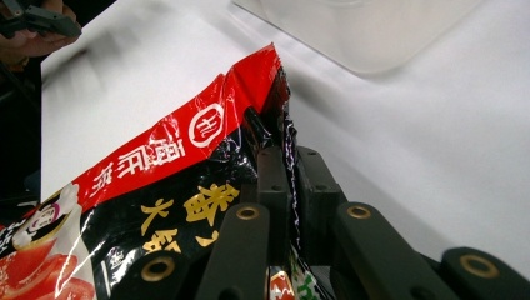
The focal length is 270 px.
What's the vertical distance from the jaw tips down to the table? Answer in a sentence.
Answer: The tool tip's height over the table is 0.028 metres.
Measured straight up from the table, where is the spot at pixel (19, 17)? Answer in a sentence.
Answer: Measured up from the table, the spot at pixel (19, 17) is at 0.080 metres.
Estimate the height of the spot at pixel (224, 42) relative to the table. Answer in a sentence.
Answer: Relative to the table, the height of the spot at pixel (224, 42) is 0.000 metres.
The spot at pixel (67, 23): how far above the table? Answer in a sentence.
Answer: Relative to the table, the height of the spot at pixel (67, 23) is 0.058 metres.
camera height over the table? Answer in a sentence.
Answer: The lens's height over the table is 0.121 metres.
